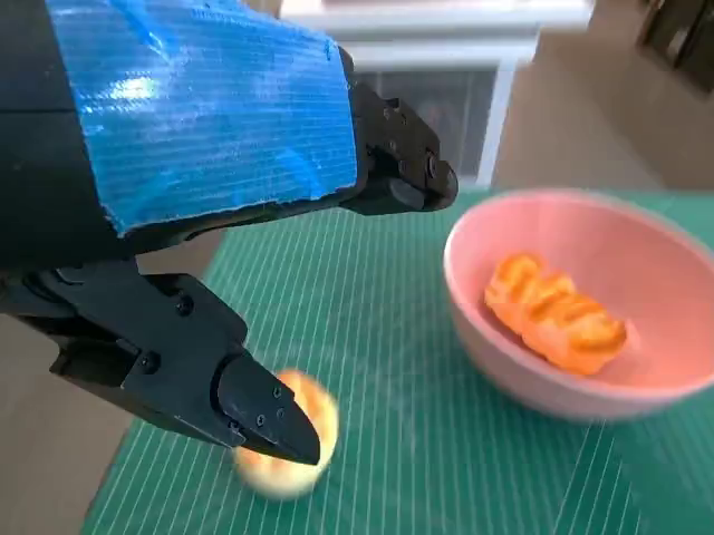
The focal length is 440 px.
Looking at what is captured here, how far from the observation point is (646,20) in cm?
293.8

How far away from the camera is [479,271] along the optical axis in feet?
1.200

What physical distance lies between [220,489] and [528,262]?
0.284 meters

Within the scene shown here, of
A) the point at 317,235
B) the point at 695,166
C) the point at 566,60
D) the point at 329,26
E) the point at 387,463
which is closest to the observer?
the point at 387,463

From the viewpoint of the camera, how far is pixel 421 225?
49.5 cm

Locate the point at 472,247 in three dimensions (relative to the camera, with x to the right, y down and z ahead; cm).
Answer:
(9.5, -1.8, 35.4)

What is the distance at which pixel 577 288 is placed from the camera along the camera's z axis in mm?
393

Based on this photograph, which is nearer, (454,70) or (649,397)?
(649,397)

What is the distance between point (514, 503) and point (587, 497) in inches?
1.91

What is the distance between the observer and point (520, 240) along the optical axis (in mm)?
382

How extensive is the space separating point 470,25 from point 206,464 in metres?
1.082

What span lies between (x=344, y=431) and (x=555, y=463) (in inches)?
5.89

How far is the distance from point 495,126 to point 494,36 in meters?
0.436

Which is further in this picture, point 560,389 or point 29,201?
point 560,389

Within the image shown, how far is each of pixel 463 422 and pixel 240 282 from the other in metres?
0.248

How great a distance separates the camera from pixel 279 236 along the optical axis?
0.487 metres

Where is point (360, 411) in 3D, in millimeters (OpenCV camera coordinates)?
(4, 108, 335)

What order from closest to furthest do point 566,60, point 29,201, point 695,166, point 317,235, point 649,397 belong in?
point 29,201, point 649,397, point 317,235, point 695,166, point 566,60

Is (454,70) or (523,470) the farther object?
(454,70)

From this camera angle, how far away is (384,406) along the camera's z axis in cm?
33.7

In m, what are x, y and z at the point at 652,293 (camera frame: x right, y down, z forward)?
(0.238, 0.019, 0.348)

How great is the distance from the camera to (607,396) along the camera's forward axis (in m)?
0.235

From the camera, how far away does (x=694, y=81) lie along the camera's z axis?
8.318 feet
